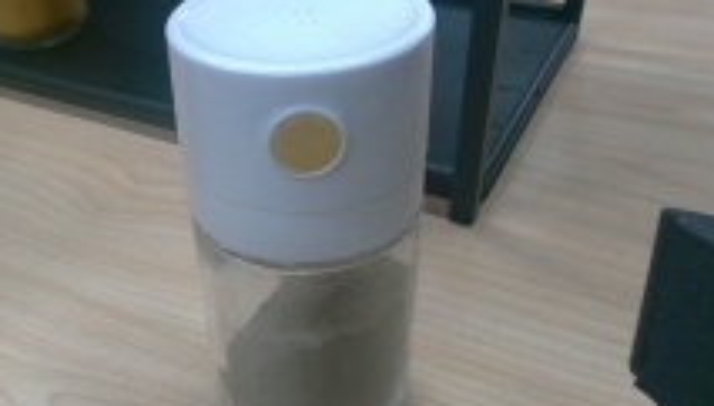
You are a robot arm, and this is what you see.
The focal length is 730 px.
Question: Give the depth of the spot at pixel (323, 384) relative to the camera. (in cm)
Answer: 19.4 cm.

Question: depth check: the spot at pixel (112, 290) beyond the spot at pixel (393, 343)? Write 1 for yes and 0 for no.
Answer: 1

Question: what depth is the spot at pixel (491, 62) at
(in cm)
Answer: 26.5 cm.

Question: Which is further off, the spot at pixel (35, 337) or the spot at pixel (98, 253)?
Answer: The spot at pixel (98, 253).

Question: How far off is the spot at pixel (554, 404) from whoever took this picture in cm?
Answer: 24.0 cm.

Question: How far is it from the spot at pixel (491, 62) over to the spot at pixel (112, 290) in cm?
Answer: 16.6 cm.

